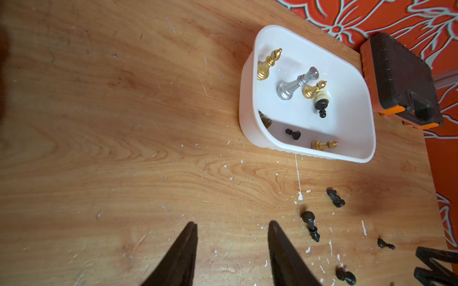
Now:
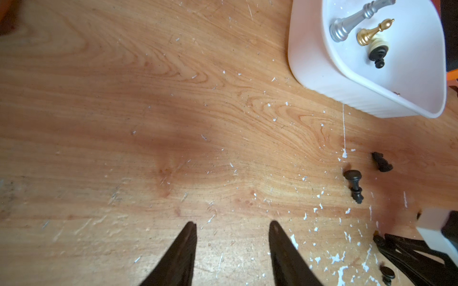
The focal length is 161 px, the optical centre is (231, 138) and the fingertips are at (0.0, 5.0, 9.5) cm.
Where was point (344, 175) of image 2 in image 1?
[301, 216]
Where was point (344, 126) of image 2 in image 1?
[298, 171]
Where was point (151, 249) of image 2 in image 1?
out of view
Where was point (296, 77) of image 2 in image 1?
[248, 139]
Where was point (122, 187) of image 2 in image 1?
[87, 270]
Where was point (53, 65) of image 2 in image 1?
[25, 171]
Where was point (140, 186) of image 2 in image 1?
[103, 265]
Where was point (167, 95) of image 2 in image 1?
[130, 176]
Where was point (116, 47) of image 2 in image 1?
[83, 143]
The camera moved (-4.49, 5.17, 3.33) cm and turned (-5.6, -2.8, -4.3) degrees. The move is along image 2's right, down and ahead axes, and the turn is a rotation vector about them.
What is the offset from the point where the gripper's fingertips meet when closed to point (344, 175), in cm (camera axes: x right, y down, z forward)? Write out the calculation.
In image 1: (301, 216)
Lens distortion: small
Without the rotation = (301, 216) rotated by (5.6, 2.8, 4.3) degrees = (302, 204)
Parallax in x = 302 - 344 = -42 px
Pixels from centre = 302 - 231 = 71 px
Depth = (focal length · move right - pixels from centre · move ahead) / parallax = (161 · (-4.49) - 71 · 3.33) / (-42) = (-722.89 - 236.43) / (-42) = -959.32 / (-42) = 22.8 cm
Right of the camera ≈ 16.0 cm
Down from the camera ≈ 4.9 cm
Offset = (right, down, depth) - fingertips = (16.0, 4.9, 22.8) - (0.0, 5.0, 9.5) = (16.0, -0.1, 13.3) cm
Between the fingers? no
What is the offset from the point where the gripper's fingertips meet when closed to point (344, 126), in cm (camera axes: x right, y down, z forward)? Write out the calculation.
In image 1: (298, 171)
Lens distortion: small
Without the rotation = (298, 171) rotated by (5.6, 2.8, 4.3) degrees = (304, 161)
Parallax in x = 304 - 344 = -40 px
Pixels from centre = 304 - 231 = 73 px
Depth = (focal length · move right - pixels from centre · move ahead) / parallax = (161 · (-4.49) - 73 · 3.33) / (-40) = (-722.89 - 243.09) / (-40) = -965.98 / (-40) = 24.1 cm
Right of the camera ≈ 17.0 cm
Down from the camera ≈ -1.6 cm
Offset = (right, down, depth) - fingertips = (17.0, -1.6, 24.1) - (0.0, 5.0, 9.5) = (17.0, -6.6, 14.6) cm
Between the fingers? no
